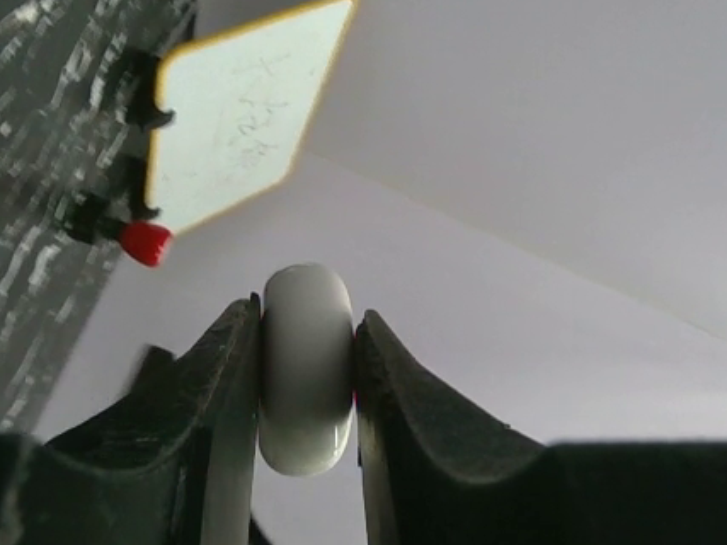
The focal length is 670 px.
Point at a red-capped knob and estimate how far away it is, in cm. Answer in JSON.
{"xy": [143, 239], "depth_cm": 54.2}
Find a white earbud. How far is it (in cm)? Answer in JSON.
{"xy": [305, 401], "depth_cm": 13.5}
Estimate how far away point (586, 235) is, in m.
0.812
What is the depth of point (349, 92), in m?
0.741
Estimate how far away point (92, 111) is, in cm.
48.2
